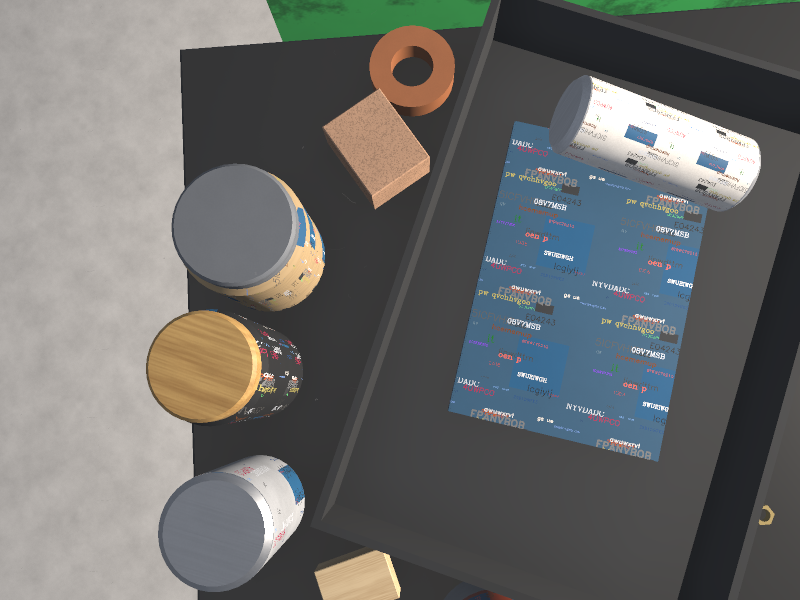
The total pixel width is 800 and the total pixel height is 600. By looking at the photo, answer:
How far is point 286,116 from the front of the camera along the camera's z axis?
570 mm

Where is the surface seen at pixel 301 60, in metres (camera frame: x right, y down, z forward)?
(-0.077, -0.187, 0.576)

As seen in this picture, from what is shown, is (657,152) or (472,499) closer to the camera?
(657,152)

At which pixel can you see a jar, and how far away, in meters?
[222,369], 0.398 meters

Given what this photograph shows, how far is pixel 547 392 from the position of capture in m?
0.523

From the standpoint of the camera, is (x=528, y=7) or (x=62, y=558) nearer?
(x=528, y=7)

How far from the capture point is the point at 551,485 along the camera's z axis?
20.79 inches

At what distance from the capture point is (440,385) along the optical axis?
0.539 meters

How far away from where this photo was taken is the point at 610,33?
19.95 inches

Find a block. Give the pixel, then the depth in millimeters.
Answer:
[358,577], 502 millimeters

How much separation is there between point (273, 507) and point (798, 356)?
33.7 centimetres

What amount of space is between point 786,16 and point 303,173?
392mm

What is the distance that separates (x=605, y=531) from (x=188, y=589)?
3.635 feet

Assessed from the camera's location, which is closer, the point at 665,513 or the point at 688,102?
the point at 665,513

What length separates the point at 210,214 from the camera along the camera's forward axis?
44.2cm

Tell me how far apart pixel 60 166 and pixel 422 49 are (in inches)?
47.16

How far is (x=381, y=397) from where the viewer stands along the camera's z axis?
539mm

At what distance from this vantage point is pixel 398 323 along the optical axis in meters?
0.545

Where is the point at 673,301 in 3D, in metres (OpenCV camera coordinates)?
(0.196, 0.001, 0.528)
